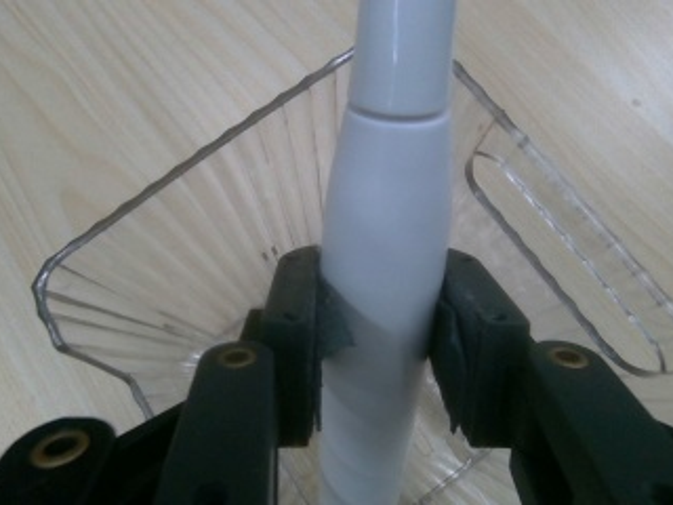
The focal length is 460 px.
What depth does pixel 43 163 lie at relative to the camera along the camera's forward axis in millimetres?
205

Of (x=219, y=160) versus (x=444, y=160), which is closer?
(x=444, y=160)

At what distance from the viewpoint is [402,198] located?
78mm

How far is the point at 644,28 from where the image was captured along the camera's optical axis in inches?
9.20

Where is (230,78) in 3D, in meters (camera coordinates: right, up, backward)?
(-0.051, 0.083, -0.218)

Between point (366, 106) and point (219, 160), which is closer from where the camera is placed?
point (366, 106)

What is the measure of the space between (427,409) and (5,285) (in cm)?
18.2

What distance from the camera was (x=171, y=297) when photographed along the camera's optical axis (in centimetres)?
19.0

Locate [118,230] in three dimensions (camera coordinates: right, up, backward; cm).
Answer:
(-9.4, 1.0, -19.6)

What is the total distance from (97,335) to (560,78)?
0.795 ft

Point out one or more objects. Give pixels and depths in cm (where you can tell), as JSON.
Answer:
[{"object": "clear ribbed plastic holder", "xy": [148, 261]}, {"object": "white electric toothbrush", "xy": [388, 261], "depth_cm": 8.3}]

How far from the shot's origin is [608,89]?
0.732ft

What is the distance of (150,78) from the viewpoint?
217 mm

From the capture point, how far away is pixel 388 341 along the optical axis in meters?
0.090

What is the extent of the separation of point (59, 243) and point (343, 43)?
161mm

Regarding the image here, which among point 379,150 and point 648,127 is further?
point 648,127

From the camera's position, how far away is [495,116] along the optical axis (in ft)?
0.714

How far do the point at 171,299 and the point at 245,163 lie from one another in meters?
0.068
